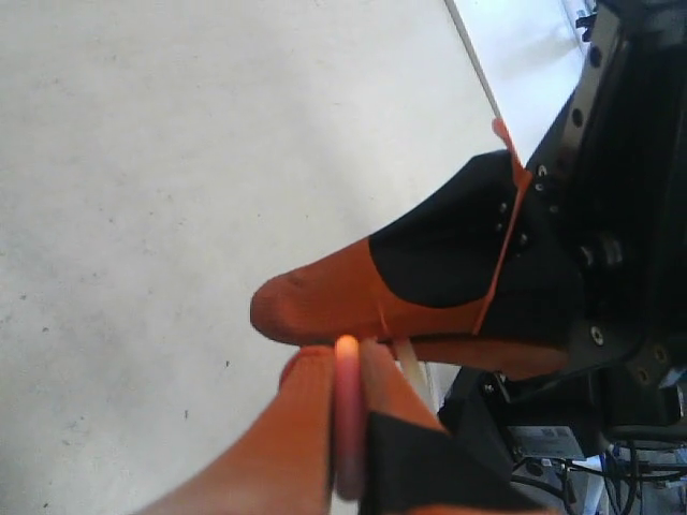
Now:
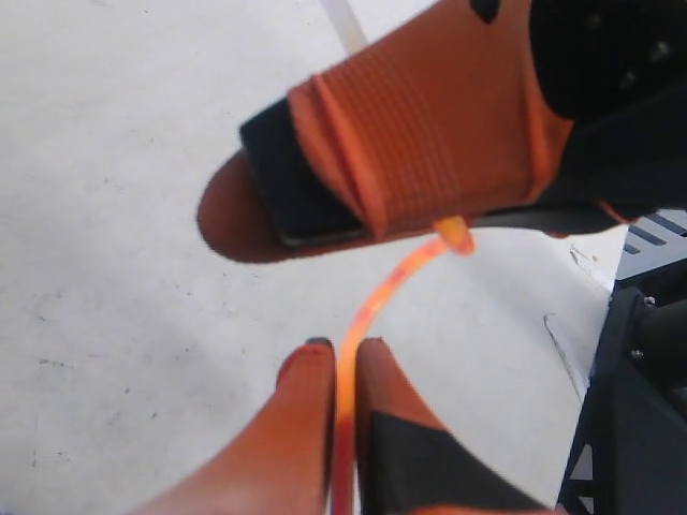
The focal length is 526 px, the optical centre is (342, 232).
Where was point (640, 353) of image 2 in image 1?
[490, 388]
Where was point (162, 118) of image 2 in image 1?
[139, 45]
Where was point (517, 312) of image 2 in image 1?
hidden
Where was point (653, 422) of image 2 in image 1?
[485, 452]
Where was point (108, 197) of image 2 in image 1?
[66, 102]
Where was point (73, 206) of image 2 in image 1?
[28, 98]
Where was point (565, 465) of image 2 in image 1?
hidden
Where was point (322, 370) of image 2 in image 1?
on the gripper
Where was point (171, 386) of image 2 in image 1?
[79, 302]
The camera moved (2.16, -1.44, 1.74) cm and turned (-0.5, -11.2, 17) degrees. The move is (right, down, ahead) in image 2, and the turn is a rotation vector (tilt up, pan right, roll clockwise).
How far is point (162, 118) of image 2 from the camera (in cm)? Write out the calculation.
Same point in image 1: (139, 45)
Lens distortion: small
Without the rotation = (139, 45) rotated by (0.5, 11.2, -17) degrees = (206, 101)
Disparity in x = 206 − 162 = 44 px
Pixels from centre = 206 − 342 = -136 px
Depth = (focal length × move right − pixels from centre × move ahead) / disparity = (526 × 2.16 − (-136) × 1.74) / 44 = (1136.16 − (-236.64)) / 44 = 1372.8 / 44 = 31.2 cm
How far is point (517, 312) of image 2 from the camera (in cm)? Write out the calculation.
Same point in image 1: hidden, so can't triangulate
Estimated depth ≈ 37.9 cm
